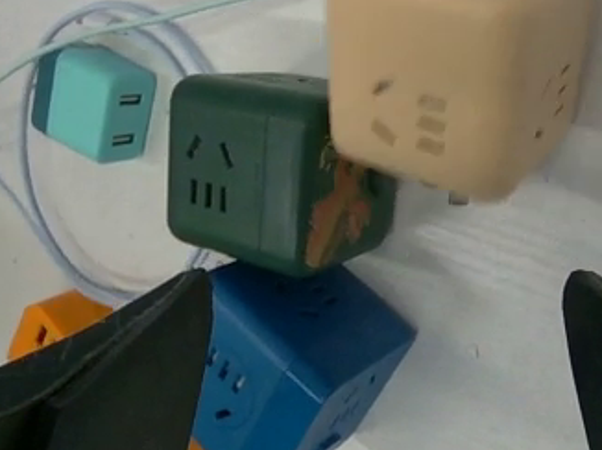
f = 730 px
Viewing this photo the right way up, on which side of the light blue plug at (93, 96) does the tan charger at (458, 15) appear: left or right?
right
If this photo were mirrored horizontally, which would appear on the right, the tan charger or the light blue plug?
the light blue plug
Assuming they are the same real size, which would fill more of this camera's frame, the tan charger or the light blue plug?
the tan charger
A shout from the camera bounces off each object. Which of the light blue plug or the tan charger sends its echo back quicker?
the tan charger
